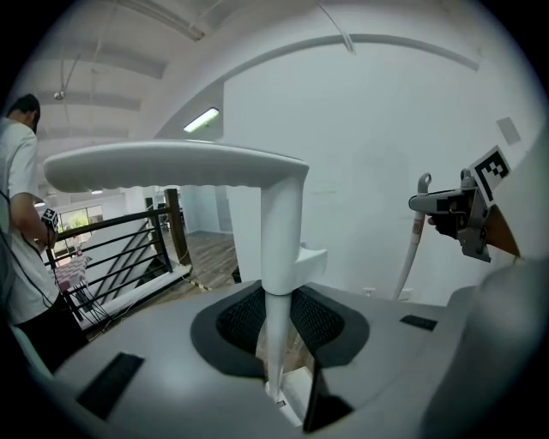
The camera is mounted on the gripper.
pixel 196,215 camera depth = 432.0 cm
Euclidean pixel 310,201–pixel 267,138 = 49.2 cm
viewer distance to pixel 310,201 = 73.7 cm
